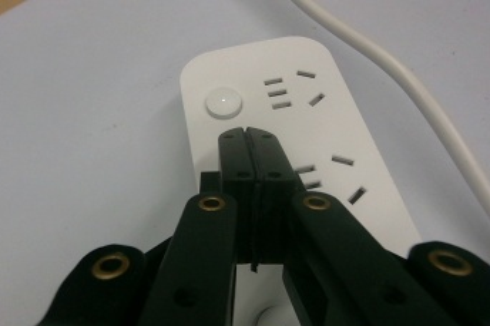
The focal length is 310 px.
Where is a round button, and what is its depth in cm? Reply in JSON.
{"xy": [224, 100], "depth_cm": 13.0}
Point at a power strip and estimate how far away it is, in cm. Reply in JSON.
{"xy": [267, 84], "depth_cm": 13.7}
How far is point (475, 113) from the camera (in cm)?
15.5
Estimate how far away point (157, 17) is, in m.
0.209
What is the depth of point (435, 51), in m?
0.176
